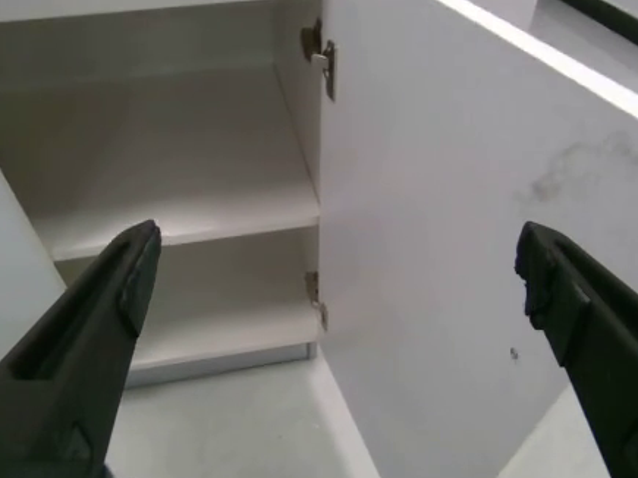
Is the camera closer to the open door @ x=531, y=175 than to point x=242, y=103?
Yes

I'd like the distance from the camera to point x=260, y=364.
~93.3 cm

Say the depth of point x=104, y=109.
~83.9 cm

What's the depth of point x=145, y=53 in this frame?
~89.3 cm

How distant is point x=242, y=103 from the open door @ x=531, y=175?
~67.6 cm

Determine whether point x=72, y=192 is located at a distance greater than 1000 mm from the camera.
No

